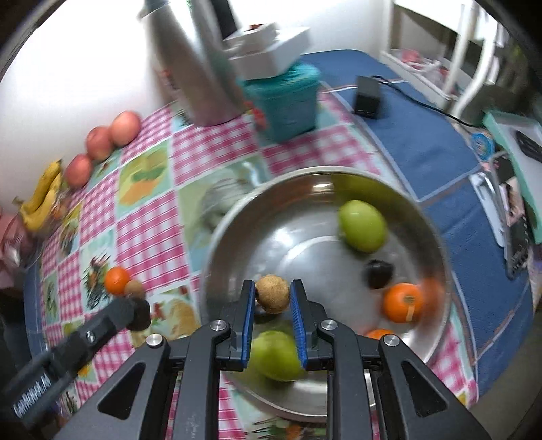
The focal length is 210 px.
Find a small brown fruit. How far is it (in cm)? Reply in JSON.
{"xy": [271, 292], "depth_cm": 12.3}
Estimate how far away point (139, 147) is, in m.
0.305
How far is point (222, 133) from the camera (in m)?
0.270
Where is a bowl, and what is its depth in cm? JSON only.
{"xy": [305, 189], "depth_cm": 19.7}
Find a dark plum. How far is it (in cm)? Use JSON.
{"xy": [379, 272], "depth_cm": 16.0}
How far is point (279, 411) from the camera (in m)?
0.126
